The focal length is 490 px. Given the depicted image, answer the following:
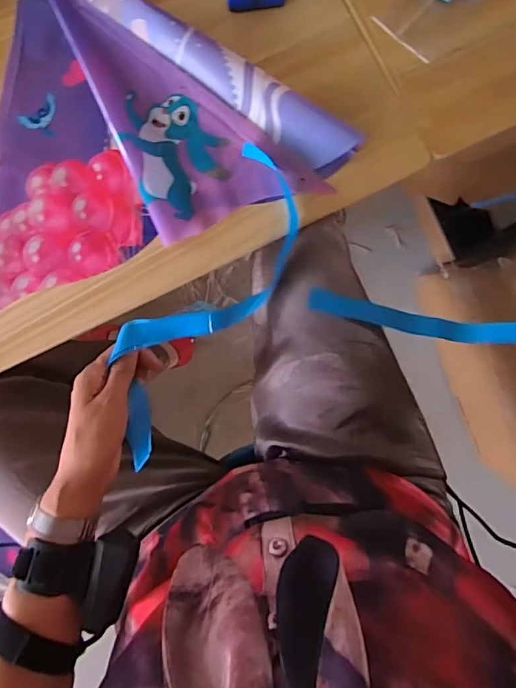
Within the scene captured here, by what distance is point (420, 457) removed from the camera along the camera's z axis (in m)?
0.580

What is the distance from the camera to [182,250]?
0.569m

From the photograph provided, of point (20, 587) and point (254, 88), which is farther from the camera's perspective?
point (254, 88)

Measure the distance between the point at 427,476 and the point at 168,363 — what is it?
0.575m

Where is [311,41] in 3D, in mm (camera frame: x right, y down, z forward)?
(67, -382, 556)

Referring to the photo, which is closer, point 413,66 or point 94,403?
point 94,403

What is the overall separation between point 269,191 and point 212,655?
0.446 metres

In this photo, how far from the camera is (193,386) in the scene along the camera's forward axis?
4.003 ft

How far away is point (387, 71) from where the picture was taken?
0.559 metres

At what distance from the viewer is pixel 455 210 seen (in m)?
1.033

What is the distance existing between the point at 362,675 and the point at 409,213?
3.235 feet

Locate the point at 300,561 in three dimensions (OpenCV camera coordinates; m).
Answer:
(0.021, 0.110, 0.292)

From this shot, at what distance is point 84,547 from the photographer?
437 millimetres

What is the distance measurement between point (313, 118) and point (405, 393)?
338mm

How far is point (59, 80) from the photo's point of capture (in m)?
0.555

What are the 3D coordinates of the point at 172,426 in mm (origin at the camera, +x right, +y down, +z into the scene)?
(-206, 173, 1196)

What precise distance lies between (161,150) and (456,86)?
1.205 ft

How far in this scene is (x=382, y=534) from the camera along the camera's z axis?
413 millimetres

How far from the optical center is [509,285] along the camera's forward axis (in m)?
0.696

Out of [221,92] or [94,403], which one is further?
[221,92]

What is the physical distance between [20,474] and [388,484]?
440 mm
